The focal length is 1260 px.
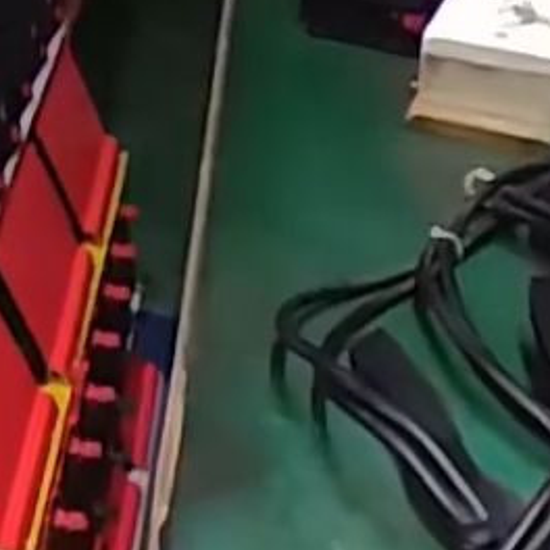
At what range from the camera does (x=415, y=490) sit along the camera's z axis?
0.492 meters

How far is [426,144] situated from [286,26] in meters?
0.168

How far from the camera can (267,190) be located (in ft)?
2.356

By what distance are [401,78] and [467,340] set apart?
270mm

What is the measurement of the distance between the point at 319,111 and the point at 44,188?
36.8 cm

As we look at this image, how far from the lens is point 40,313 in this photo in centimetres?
105.3

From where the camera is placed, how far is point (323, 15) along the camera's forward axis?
0.837 meters

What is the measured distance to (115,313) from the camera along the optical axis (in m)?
1.146

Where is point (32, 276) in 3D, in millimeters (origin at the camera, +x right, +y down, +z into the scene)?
(-202, 1, 1060)

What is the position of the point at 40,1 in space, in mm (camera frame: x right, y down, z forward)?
(-186, -217, 1016)

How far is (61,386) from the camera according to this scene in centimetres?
97.3

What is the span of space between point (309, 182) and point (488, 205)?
11.6 centimetres

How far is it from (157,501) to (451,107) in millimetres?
322

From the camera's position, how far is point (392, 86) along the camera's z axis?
2.542ft

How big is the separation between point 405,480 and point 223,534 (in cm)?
7.7

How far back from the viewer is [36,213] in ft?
3.526

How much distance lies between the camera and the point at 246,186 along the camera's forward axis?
0.724 metres

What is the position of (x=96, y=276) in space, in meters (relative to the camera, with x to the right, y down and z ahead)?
(-0.154, 0.001, 1.097)
